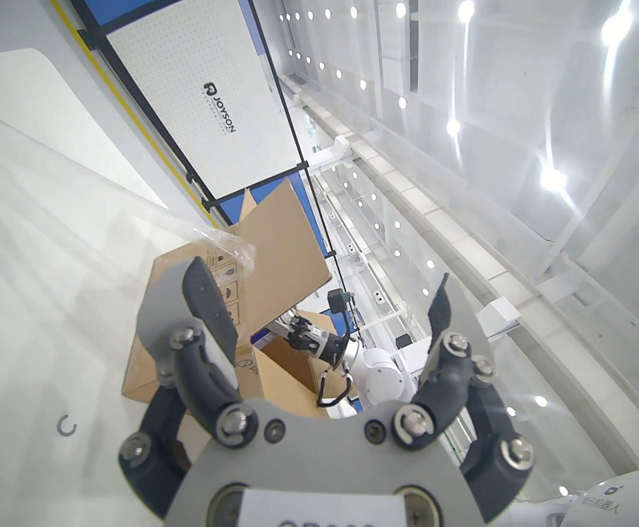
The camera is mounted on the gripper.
point (x=220, y=112) camera depth - 2.02 meters
shallower of point (x=207, y=349) and point (x=190, y=89) - point (x=207, y=349)
camera-to-point (x=201, y=190) distance - 2.47 meters
point (x=118, y=179)/point (x=318, y=281) farther from lens - point (x=118, y=179)
point (x=194, y=123) camera distance - 2.02 meters
